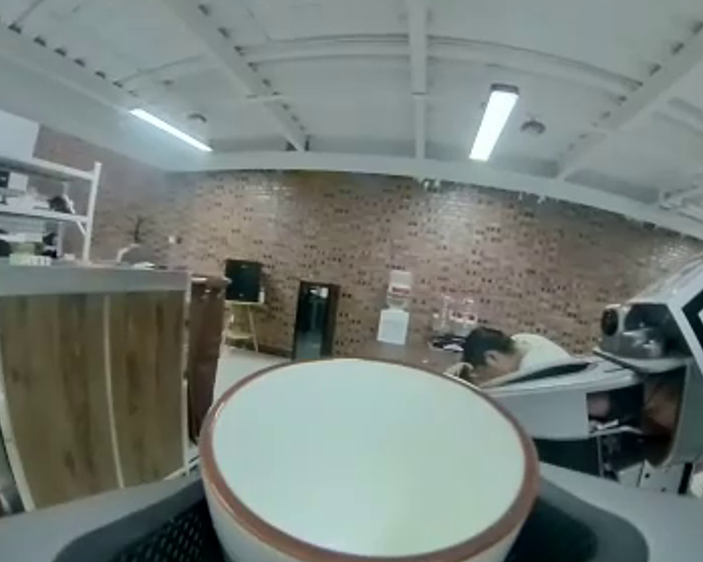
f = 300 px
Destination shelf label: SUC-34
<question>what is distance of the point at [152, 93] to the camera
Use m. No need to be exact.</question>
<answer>2.8</answer>
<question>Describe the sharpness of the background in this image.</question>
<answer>Somewhat blurry and grainy</answer>
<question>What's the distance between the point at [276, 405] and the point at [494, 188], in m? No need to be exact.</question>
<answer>3.9</answer>
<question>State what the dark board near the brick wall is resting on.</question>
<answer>A wooden easel-like stand</answer>
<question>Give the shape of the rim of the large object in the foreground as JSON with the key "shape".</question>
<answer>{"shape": "round"}</answer>
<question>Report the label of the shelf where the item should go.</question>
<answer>SUC-34</answer>
